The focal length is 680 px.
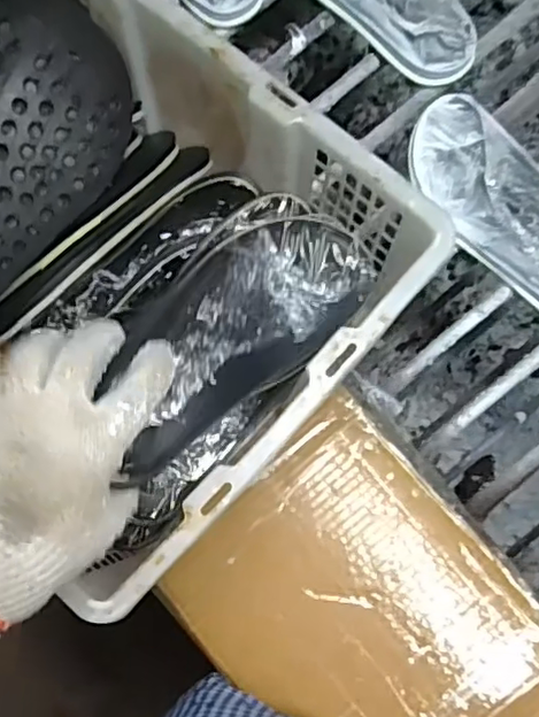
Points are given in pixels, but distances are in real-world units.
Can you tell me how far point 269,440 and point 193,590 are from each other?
211 millimetres

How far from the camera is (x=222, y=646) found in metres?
0.563

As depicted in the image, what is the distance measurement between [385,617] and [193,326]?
0.302 metres

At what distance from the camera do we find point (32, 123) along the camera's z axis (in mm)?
538

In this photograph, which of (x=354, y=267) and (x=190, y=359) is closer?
(x=190, y=359)

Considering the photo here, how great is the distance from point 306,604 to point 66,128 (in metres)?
0.436

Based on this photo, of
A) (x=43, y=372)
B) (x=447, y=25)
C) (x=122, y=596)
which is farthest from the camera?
(x=447, y=25)

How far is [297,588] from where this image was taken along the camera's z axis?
1.869 feet

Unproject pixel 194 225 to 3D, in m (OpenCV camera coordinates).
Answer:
(-0.065, -0.109, 0.593)

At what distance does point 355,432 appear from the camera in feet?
1.973

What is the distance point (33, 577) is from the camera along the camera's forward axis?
0.330m

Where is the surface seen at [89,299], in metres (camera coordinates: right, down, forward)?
(-0.157, -0.049, 0.586)

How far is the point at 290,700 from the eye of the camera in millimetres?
549

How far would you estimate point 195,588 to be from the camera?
570mm

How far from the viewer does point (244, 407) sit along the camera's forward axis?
0.495 metres

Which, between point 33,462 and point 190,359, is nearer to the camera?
point 33,462

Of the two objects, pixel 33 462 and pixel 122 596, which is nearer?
pixel 33 462

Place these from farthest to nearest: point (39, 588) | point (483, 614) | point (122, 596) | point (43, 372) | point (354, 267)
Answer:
point (483, 614) → point (354, 267) → point (122, 596) → point (43, 372) → point (39, 588)

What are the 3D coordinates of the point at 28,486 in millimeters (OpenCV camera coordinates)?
(-125, 66, 336)

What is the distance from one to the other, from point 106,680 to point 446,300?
0.964 metres

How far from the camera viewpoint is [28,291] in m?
0.591

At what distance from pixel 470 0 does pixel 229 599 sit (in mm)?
1110

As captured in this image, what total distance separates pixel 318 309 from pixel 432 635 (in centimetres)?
29.1
